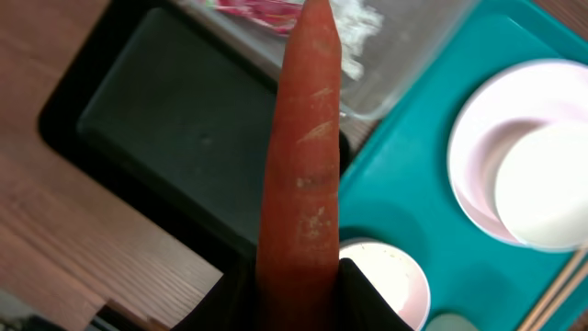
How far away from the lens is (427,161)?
322 mm

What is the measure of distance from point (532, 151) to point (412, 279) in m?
0.168

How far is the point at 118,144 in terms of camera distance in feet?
1.070

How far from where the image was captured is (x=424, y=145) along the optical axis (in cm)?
32.0

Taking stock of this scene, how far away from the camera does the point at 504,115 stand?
1.014 ft

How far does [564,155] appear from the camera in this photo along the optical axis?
0.276 metres

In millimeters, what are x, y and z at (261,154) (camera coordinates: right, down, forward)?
(-36, -13, 325)

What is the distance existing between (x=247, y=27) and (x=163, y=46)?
3.60 inches

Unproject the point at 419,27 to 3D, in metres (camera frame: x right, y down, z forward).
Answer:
(0.128, -0.144, 0.306)

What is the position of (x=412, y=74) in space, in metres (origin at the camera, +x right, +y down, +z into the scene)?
(0.121, -0.095, 0.308)

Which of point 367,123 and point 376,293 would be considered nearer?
point 376,293

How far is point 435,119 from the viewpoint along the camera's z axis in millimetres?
316

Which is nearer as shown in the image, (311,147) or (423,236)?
(311,147)

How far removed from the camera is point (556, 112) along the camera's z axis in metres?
0.306

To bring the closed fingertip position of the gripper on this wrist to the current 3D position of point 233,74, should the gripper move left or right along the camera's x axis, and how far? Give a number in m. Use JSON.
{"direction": "left", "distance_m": 0.063}

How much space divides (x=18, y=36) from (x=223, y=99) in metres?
0.227

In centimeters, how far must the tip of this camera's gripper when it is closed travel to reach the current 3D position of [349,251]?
24.0

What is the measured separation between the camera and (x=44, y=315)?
35.5 cm

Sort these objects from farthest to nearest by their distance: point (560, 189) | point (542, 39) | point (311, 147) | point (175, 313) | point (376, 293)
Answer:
point (175, 313) → point (542, 39) → point (560, 189) → point (311, 147) → point (376, 293)

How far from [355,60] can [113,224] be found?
324 millimetres

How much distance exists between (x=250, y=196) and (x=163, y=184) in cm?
9.7

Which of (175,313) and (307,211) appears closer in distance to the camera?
(307,211)

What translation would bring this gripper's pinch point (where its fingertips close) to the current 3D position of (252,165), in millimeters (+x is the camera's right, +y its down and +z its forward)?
(-46, -35, 231)

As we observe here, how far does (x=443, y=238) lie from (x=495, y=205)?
0.247ft

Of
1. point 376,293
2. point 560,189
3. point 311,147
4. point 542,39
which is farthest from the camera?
point 542,39

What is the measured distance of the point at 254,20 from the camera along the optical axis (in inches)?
11.63

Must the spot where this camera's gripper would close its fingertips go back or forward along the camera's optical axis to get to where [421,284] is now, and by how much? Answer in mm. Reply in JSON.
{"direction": "forward", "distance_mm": 202}
